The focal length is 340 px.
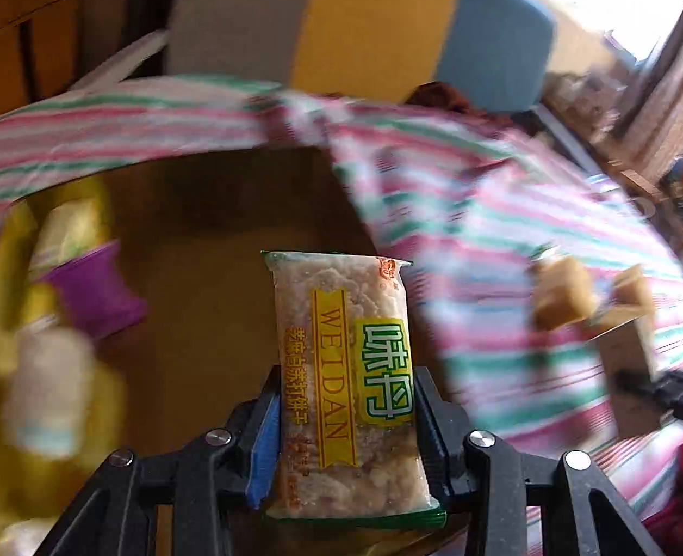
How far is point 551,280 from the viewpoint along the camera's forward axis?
0.26 m

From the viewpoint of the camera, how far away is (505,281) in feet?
0.97

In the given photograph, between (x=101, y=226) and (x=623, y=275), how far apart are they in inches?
24.01

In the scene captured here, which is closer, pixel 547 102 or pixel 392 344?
pixel 392 344

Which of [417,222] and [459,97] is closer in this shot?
[417,222]

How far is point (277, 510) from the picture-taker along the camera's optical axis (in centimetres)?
8.3

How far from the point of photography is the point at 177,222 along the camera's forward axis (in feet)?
0.81

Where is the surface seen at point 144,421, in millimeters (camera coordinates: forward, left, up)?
(159, 117, -84)

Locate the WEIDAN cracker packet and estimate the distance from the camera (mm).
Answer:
[345, 378], 101 mm

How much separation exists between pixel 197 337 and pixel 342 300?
0.13 metres

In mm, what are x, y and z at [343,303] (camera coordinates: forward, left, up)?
(114, -1, -9)

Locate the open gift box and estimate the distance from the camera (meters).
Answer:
[225,243], 0.248 meters

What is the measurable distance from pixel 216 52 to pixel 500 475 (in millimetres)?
987

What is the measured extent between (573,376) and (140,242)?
39.7 centimetres

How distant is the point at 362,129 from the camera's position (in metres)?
0.38

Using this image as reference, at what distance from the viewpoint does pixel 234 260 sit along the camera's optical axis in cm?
24.0

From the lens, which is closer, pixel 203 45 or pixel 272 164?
pixel 272 164

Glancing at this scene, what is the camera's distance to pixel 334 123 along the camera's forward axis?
0.36m

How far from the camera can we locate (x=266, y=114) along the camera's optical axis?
0.36 meters
